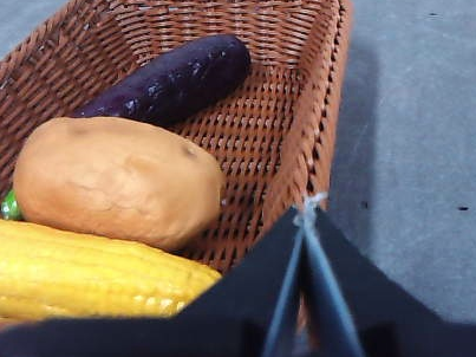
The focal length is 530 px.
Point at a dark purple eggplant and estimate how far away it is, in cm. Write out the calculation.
Position in the image: (171, 80)
Endpoints: (150, 61), (180, 121)
Span in pixels = √((180 − 150)² + (121 − 61)²) = 67 px
Actual span ≈ 4.0 cm
Distance = focal length × actual span / span in pixels = 530 × 4.0 / 67 = 31.6 cm
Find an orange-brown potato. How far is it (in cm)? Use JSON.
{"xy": [117, 180], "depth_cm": 21.7}
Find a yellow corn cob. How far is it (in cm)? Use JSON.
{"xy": [53, 268], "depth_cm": 19.6}
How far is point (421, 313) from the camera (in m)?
0.081
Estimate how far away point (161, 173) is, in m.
0.222
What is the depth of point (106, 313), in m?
0.189
